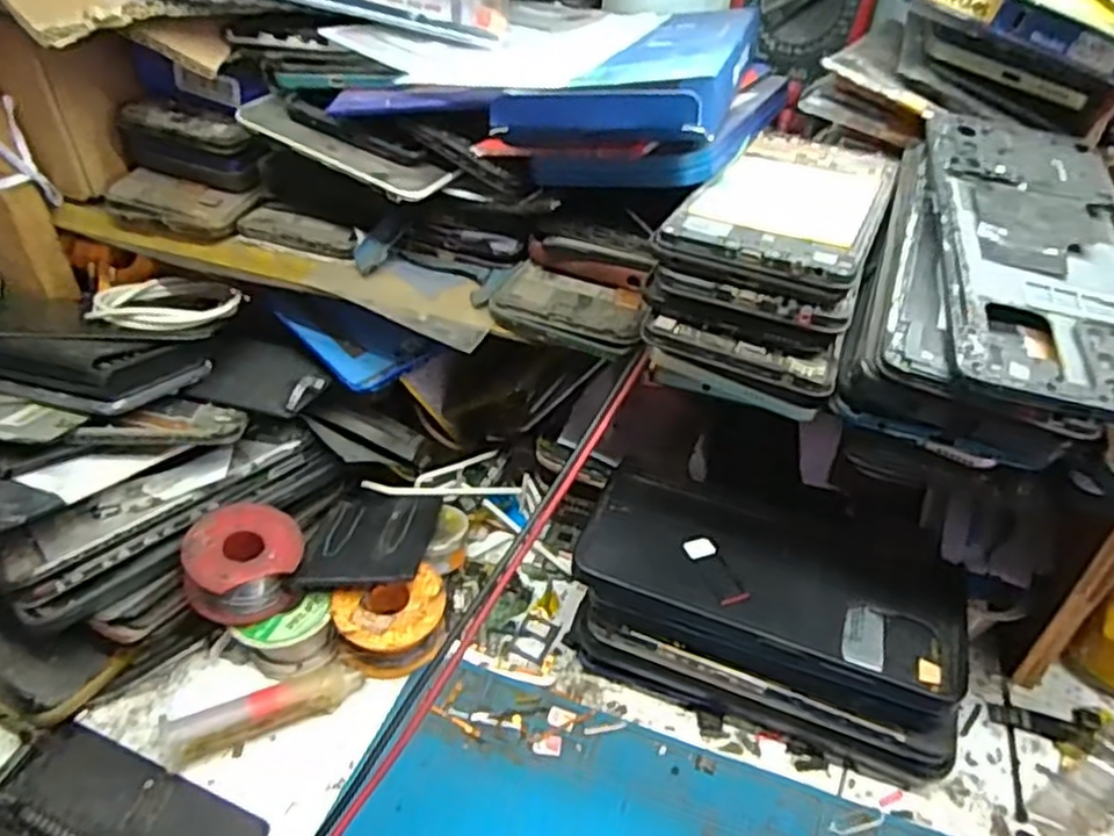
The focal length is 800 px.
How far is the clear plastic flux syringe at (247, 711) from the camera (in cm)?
36.3
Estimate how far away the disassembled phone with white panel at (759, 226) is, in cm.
33.7
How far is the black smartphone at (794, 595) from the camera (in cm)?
36.3
